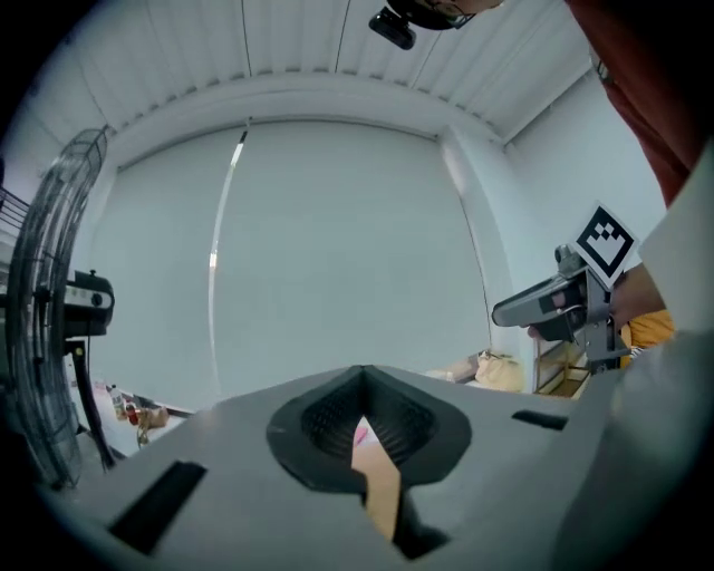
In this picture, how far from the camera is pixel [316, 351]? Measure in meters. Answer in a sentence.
Along the camera's viewing axis, pixel [316, 351] is 0.792 meters out.
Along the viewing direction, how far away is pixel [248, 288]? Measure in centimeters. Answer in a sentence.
In camera coordinates, pixel [248, 288] has a depth of 78.0 centimeters.
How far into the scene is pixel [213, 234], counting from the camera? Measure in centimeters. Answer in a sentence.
The camera is separated from pixel [213, 234] by 78.0 centimeters.
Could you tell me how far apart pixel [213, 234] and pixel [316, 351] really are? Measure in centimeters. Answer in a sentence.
The distance separating pixel [213, 234] and pixel [316, 351] is roughly 88.8 centimeters.
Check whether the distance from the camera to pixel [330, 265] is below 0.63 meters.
nope
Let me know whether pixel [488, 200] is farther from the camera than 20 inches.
yep
